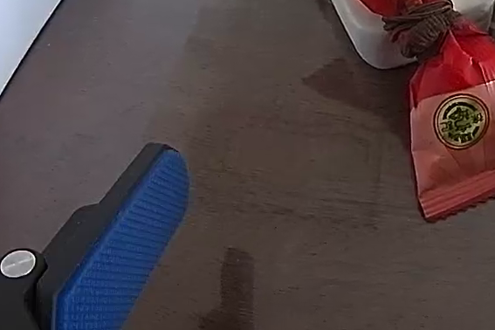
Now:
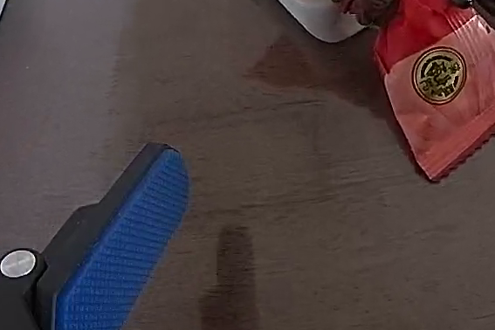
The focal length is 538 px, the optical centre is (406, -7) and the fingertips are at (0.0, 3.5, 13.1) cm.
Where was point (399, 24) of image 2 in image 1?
[436, 63]
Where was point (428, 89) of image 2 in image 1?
[446, 131]
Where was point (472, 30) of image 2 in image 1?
out of view
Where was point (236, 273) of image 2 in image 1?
[238, 286]
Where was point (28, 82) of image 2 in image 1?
[92, 34]
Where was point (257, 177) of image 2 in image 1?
[281, 185]
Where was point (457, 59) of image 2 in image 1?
[482, 111]
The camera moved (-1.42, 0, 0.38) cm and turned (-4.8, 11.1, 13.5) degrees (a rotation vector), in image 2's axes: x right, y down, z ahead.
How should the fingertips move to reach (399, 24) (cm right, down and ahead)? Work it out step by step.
Match in image 1: (436, 63)
Lens distortion: small
Without the rotation = (436, 63) rotated by (4.8, -11.1, -13.5) degrees = (343, 21)
Disparity in x = 343 − 399 = -56 px
Pixels from centre = 343 − 406 = -63 px
Depth = (focal length × move right − pixels from centre × move ahead) ÷ disparity = (538 × (-1.42) − (-63) × 0.38) ÷ (-56) = (-763.96 − (-23.94)) ÷ (-56) = -740.02 ÷ (-56) = 13.2 cm
Right of the camera = (x − centre x) × depth ÷ focal length = (399 − 406) × 13.2 ÷ 538 = -0.2 cm
Down from the camera = (y − centre y) × depth ÷ focal length = (24 − (-7)) × 13.2 ÷ 538 = 0.8 cm
Offset = (right, down, depth) − fingertips = (-0.2, 0.8, 13.2) − (0.0, 3.5, 13.1) = (-0.2, -2.7, 0.1) cm
Would closing now pinch that exact spot? no
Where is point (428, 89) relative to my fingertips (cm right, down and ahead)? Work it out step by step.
Match in image 1: (446, 131)
Lens distortion: small
Without the rotation = (446, 131) rotated by (4.8, -11.1, -13.5) degrees = (368, 83)
Disparity in x = 368 − 428 = -60 px
Pixels from centre = 368 − 406 = -38 px
Depth = (focal length × move right − pixels from centre × move ahead) ÷ disparity = (538 × (-1.42) − (-38) × 0.38) ÷ (-60) = (-763.96 − (-14.44)) ÷ (-60) = -749.52 ÷ (-60) = 12.5 cm
Right of the camera = (x − centre x) × depth ÷ focal length = (428 − 406) × 12.5 ÷ 538 = 0.5 cm
Down from the camera = (y − centre y) × depth ÷ focal length = (89 − (-7)) × 12.5 ÷ 538 = 2.2 cm
Offset = (right, down, depth) − fingertips = (0.5, 2.2, 12.5) − (0.0, 3.5, 13.1) = (0.5, -1.3, -0.6) cm
Would closing now pinch that exact spot? maybe
